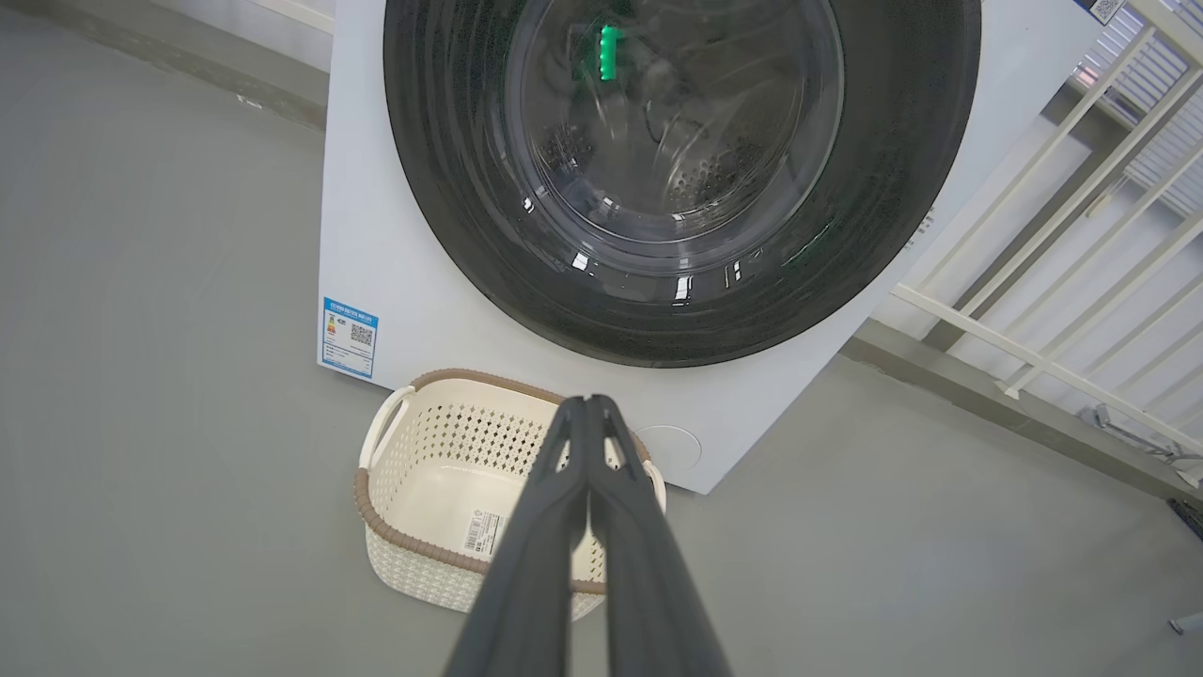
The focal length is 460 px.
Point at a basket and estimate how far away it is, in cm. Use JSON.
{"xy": [445, 466], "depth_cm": 55.9}
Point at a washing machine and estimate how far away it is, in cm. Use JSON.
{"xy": [645, 184], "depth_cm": 46.2}
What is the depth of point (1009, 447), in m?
1.25
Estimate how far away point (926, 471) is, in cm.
99.3
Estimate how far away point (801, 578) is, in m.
0.63
